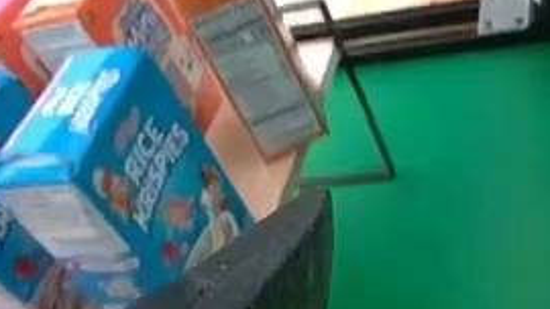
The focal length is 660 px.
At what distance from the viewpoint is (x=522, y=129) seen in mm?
532

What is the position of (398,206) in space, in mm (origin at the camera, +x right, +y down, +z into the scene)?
(101, 42, 532)

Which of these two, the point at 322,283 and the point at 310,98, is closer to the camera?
the point at 322,283

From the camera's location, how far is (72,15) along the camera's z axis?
355 mm

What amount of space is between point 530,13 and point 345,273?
30.9 centimetres

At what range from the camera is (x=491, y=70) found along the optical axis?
0.598 m

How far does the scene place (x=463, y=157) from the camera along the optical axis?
0.538 meters

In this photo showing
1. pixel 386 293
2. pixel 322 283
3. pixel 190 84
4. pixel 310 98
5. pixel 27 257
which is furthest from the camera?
pixel 386 293

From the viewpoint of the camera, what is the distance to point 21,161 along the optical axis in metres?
0.256

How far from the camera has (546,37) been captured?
592mm

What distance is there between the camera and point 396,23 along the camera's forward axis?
0.693 meters

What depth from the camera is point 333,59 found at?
457 millimetres

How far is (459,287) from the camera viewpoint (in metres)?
0.457

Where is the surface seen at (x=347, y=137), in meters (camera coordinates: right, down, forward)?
(0.069, -0.016, 0.613)

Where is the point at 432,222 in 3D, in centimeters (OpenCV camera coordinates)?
(12.3, 5.3, 50.5)

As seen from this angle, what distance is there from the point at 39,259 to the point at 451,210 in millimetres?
299

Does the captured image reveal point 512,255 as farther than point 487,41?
No

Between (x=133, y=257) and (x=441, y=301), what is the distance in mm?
255

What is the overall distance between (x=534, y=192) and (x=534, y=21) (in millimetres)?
195

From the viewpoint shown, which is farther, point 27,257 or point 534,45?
point 534,45

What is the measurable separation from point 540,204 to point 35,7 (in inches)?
14.07

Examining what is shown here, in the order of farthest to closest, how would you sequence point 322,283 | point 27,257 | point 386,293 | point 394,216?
point 394,216, point 386,293, point 27,257, point 322,283

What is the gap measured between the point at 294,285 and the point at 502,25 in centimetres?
58.1
